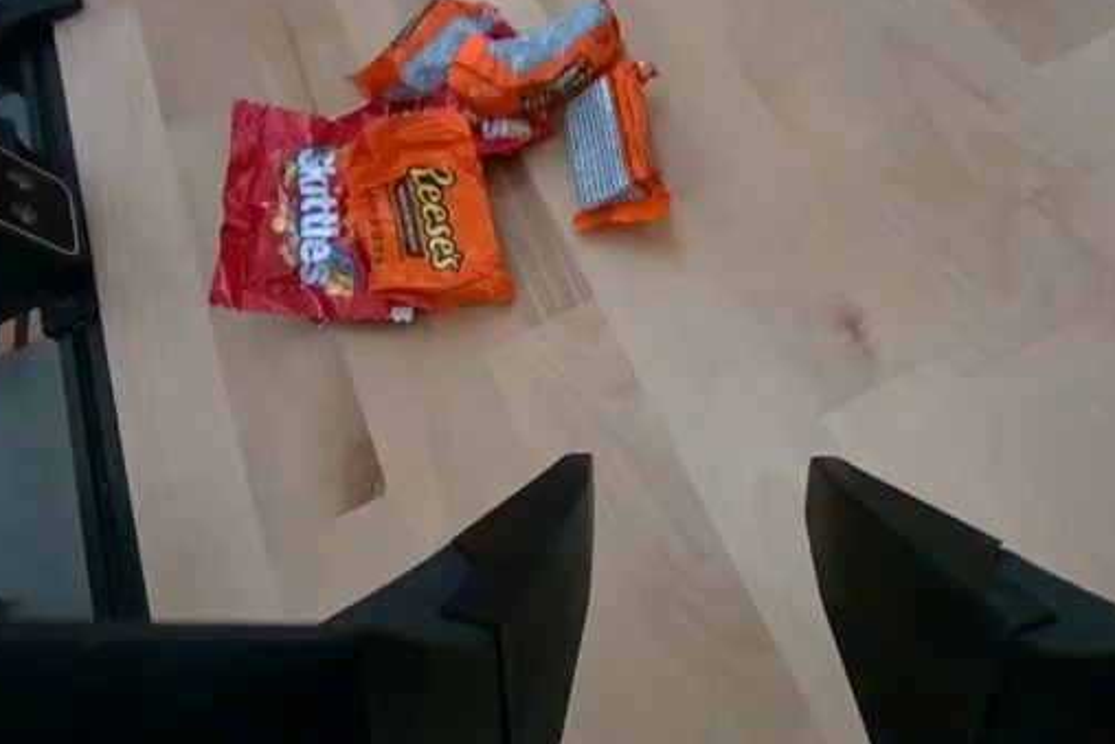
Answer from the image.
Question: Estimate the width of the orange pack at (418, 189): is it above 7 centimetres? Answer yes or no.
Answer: No.

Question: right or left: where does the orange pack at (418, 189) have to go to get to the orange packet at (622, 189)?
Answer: Right.

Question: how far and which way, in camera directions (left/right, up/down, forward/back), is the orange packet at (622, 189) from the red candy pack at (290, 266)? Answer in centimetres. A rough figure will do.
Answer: 12 centimetres right, 3 centimetres up, 0 centimetres back.

